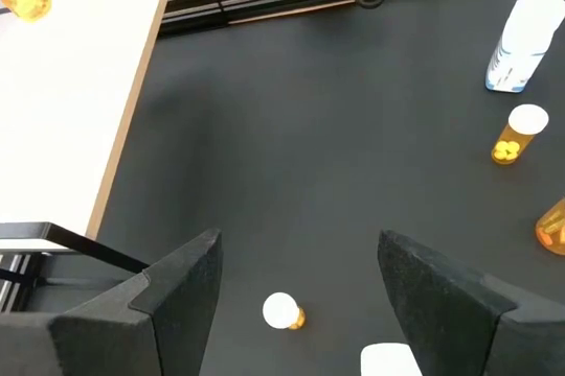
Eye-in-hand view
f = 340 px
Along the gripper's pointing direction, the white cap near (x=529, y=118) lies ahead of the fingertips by 18.9 cm.
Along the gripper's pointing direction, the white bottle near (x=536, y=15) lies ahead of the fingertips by 23.8 cm.
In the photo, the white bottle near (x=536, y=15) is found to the right of the gripper.
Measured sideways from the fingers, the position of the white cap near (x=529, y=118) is 20.8 cm right.
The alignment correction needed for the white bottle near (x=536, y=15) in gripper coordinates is 22.6 cm right and 10.1 cm up.
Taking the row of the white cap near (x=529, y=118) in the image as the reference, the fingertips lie below it.
